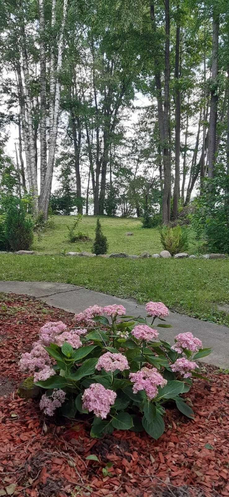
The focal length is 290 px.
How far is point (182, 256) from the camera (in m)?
7.086
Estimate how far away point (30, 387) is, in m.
1.304
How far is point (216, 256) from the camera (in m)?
6.574
